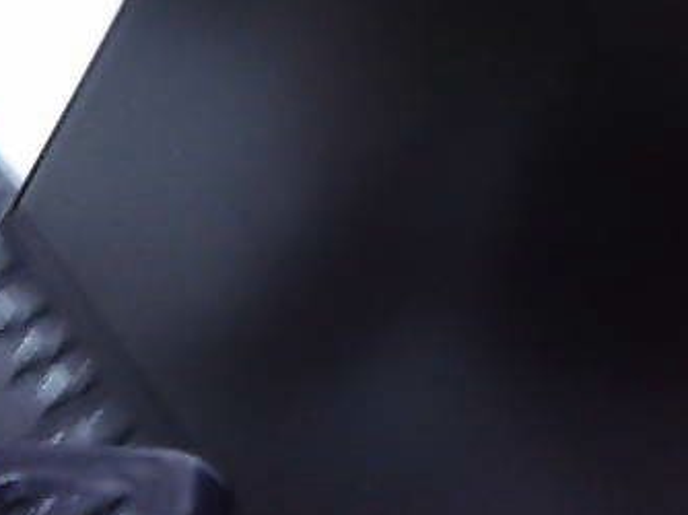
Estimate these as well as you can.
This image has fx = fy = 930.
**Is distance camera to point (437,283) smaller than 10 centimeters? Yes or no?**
No

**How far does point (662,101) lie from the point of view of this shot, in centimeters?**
That's 18.8 centimeters.

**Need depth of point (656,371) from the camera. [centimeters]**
Depth: 20.4 centimeters.

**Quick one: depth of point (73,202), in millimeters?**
303 millimeters or so.

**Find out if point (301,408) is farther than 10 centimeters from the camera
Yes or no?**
Yes

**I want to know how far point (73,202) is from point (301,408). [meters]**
I get 0.104 meters.

